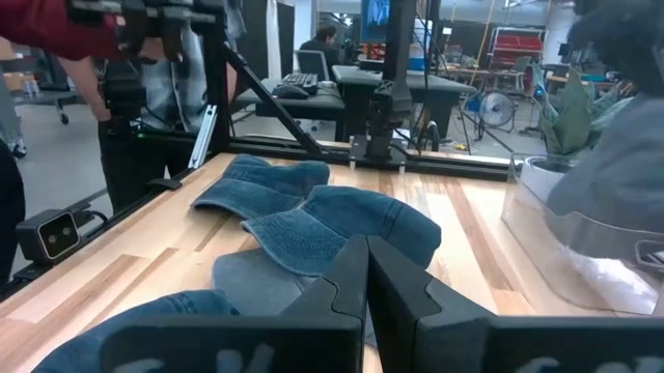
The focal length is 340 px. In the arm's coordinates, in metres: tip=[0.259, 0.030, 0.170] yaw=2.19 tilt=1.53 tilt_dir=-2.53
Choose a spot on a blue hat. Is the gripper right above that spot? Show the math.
Blue hat: pixel (259, 190)
Spot straight below the gripper: below the image
Error right in the image ≈ -0.107 m
Error up in the image ≈ 0.380 m
Image right, in the arm's axes = (cos(yaw), sin(yaw)) = (cos(2.19), sin(2.19)) = (-0.580, 0.814)
Image up, in the arm's axes = (-sin(yaw), cos(yaw)) = (-0.814, -0.580)
Move = error right × image right + error up × image up = -0.107 × (-0.580, 0.814) + 0.380 × (-0.814, -0.580) = (-0.247, -0.307) m
New position = tip + move = (0.259, 0.030) + (-0.247, -0.307) = (0.012, -0.277) m
Length of the move = √((-0.247)² + (-0.307)²) = 0.394 m
Lined up (within 0.02 m)? 0.394 ≥ 0.02, so no
